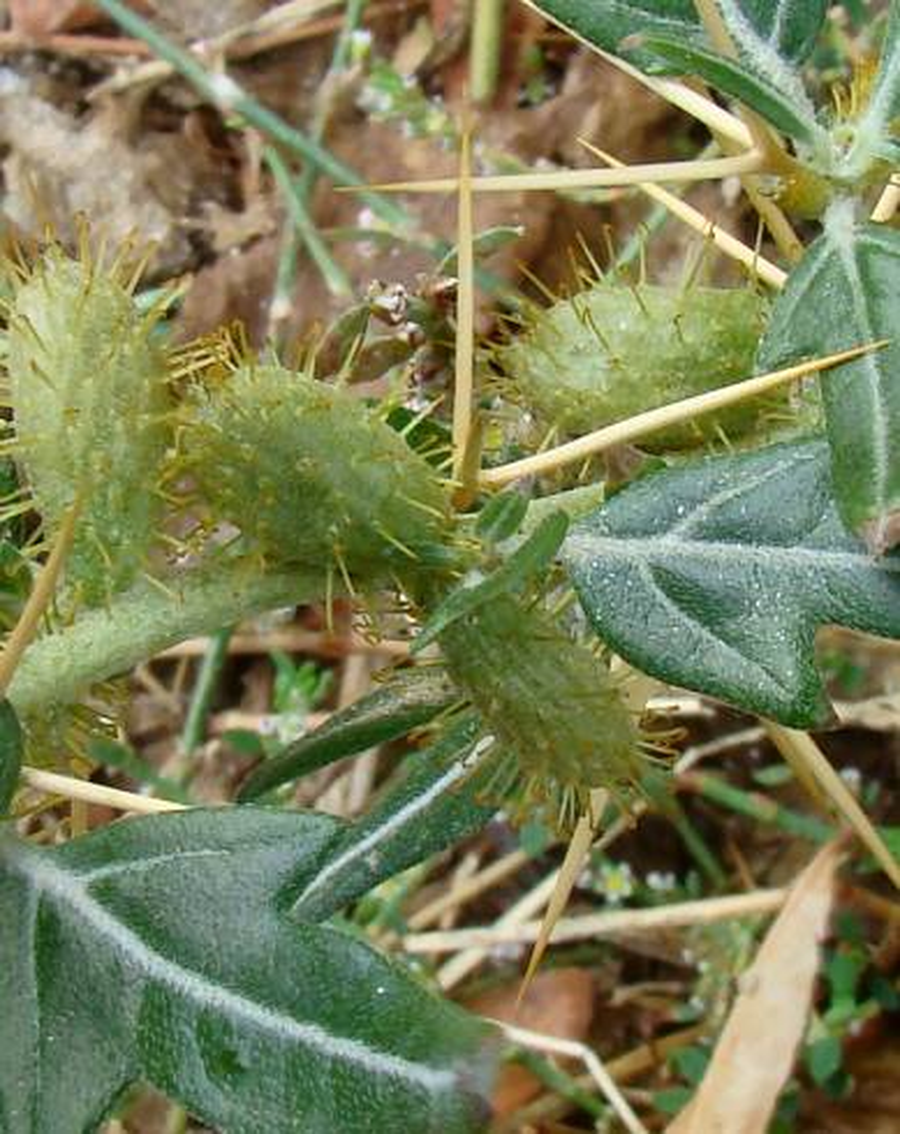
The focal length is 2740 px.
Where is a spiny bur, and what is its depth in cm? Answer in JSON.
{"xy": [637, 357], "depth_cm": 10.6}
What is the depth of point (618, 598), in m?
0.10
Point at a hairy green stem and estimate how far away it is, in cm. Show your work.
Position in the image: (149, 628)
Endpoints: (10, 686), (322, 572)
Size in the image = sqrt((322 - 10)^2 + (686 - 572)^2) = 332 px
Real size ≈ 1.2 cm
Distance = focal length * real size / size in the image = 2740 * 1.2 / 332 = 9.9 cm
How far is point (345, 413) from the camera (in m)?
0.10
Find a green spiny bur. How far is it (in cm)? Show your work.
Position in the image: (89, 417)
Endpoints: (56, 251), (116, 588)
Size in the image = sqrt((116 - 56)^2 + (588 - 251)^2) = 342 px
Real size ≈ 1.2 cm
Distance = focal length * real size / size in the image = 2740 * 1.2 / 342 = 9.6 cm
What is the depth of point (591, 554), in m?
0.10
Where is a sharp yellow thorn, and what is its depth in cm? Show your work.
Position in the image: (593, 174)
Endpoints: (343, 188), (760, 165)
Size in the image = sqrt((760 - 343)^2 + (188 - 165)^2) = 418 px
Real size ≈ 1.5 cm
Distance = focal length * real size / size in the image = 2740 * 1.5 / 418 = 9.8 cm
